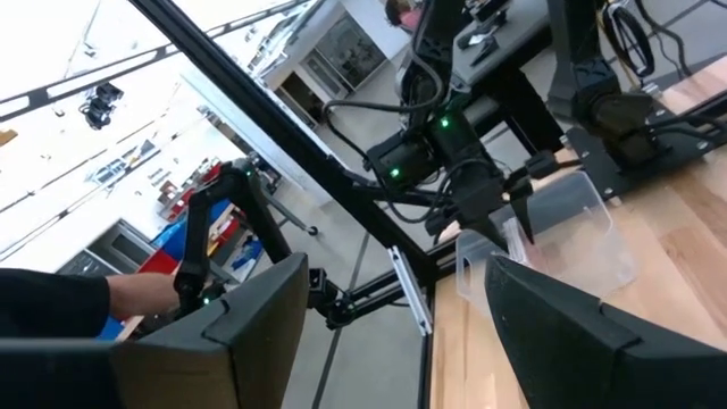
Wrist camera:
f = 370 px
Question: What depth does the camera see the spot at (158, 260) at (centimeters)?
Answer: 258.9 centimeters.

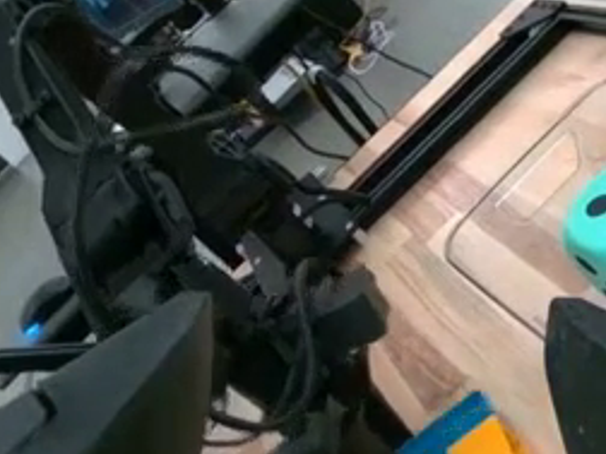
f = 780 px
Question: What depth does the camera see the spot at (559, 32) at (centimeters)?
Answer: 81.1 centimeters.

